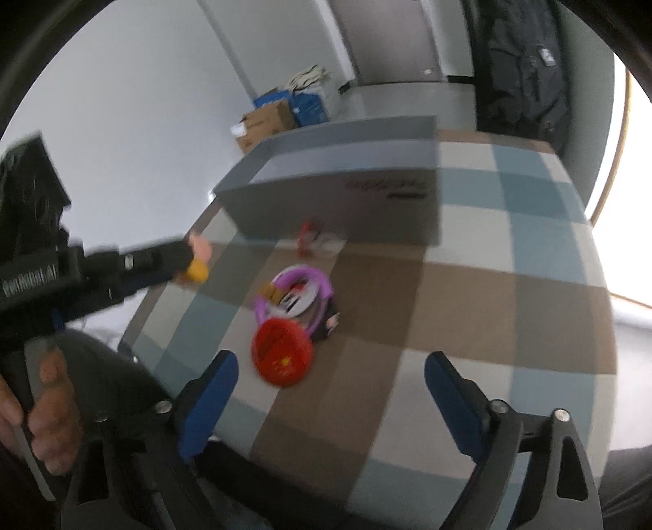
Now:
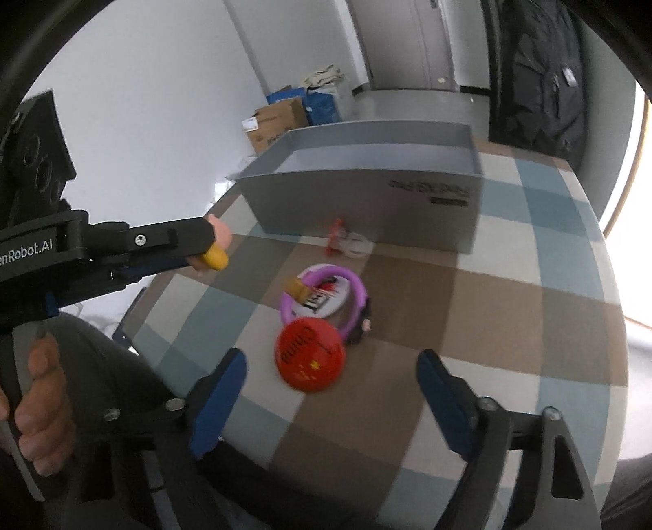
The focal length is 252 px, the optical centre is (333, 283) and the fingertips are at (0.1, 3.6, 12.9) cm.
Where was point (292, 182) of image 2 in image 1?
[265, 191]
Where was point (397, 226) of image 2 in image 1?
[364, 224]
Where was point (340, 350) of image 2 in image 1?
[308, 347]
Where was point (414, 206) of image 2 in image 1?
[375, 204]
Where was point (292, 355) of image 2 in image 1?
[266, 353]
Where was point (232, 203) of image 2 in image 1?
[215, 214]
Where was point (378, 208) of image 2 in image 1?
[342, 209]
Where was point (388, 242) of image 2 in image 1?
[357, 240]
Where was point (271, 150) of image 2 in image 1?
[245, 161]
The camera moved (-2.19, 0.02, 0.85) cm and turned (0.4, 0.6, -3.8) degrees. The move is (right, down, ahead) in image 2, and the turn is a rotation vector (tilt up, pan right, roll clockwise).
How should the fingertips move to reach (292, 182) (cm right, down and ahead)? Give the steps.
Match in image 1: (265, 191)
Lens distortion: too large to triangulate
Estimated depth ≈ 16.5 cm
Right of the camera ≈ -2.9 cm
Down from the camera ≈ -7.1 cm
Offset = (right, down, depth) − fingertips = (-2.9, -7.1, 16.5) − (0.1, 3.6, 12.9) = (-3.0, -10.7, 3.6) cm
Between the fingers? no
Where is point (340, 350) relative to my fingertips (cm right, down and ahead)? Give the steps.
Match in image 1: (308, 347)
Lens distortion: small
Without the rotation = (308, 347) rotated by (-0.4, -0.6, 3.8) degrees = (301, 347)
Shift in x = 301 − 340 = -39 px
Pixels from centre = 301 − 333 = -32 px
Depth = (focal length × move right − pixels from centre × move ahead) / shift = (252 × (-2.19) − (-32) × 0.85) / (-39) = (-551.88 − (-27.2)) / (-39) = -524.68 / (-39) = 13.5 cm
Right of the camera = (x − centre x) × depth / focal length = (340 − 333) × 13.5 / 252 = 0.4 cm
Down from the camera = (y − centre y) × depth / focal length = (350 − 283) × 13.5 / 252 = 3.6 cm
Offset = (right, down, depth) − fingertips = (0.4, 3.6, 13.5) − (0.1, 3.6, 12.9) = (0.3, 0.0, 0.6) cm
Between the fingers? maybe
